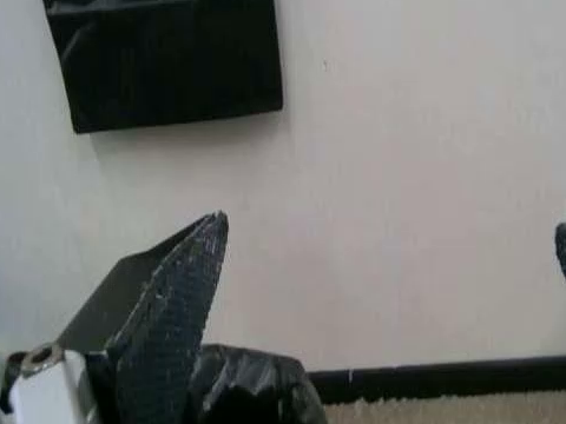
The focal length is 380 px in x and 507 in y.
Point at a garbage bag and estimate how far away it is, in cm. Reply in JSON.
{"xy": [162, 20], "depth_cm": 49.8}
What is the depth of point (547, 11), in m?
0.490
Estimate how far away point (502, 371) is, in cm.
66.1
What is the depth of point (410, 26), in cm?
50.6
